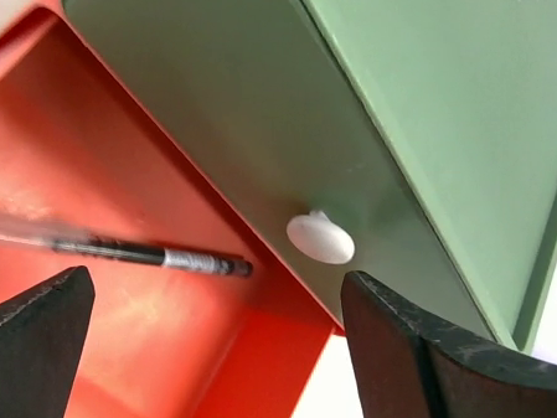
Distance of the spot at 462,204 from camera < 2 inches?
No

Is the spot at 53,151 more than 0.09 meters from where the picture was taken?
Yes

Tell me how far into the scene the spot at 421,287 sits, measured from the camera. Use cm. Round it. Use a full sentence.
The distance from the camera to the spot at 421,287 is 16 centimeters.

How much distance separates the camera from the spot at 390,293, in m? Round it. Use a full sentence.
The estimated depth of the spot at 390,293 from the camera is 0.12 meters.

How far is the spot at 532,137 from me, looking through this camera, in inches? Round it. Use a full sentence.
The camera sees the spot at 532,137 at a depth of 7 inches.

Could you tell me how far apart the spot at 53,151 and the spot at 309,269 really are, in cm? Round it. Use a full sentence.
The vector from the spot at 53,151 to the spot at 309,269 has a length of 11 centimeters.

